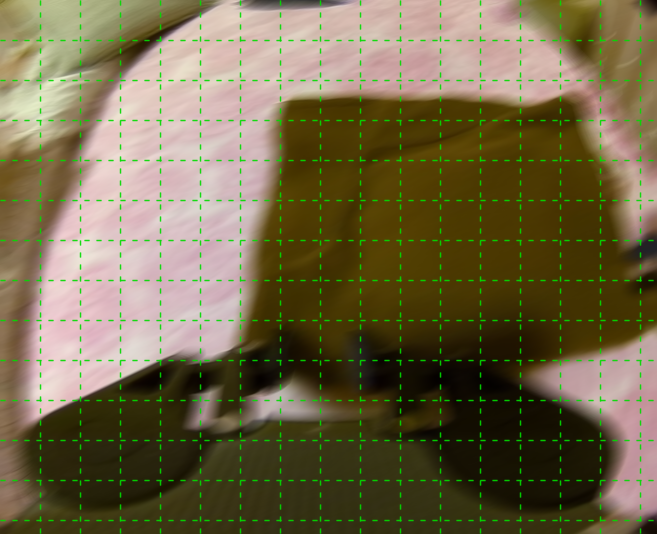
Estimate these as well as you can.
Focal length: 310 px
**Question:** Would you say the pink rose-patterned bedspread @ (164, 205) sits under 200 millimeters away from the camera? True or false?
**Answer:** false

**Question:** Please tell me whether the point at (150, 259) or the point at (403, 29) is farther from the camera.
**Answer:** the point at (403, 29)

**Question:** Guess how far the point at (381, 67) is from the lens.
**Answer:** 308 millimeters

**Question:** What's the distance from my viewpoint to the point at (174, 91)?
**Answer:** 383 millimeters

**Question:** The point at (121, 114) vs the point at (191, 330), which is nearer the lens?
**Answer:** the point at (191, 330)

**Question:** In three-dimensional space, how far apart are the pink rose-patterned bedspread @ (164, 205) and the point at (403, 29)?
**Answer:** 393 millimeters

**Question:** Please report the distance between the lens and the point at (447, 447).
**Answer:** 50 millimeters

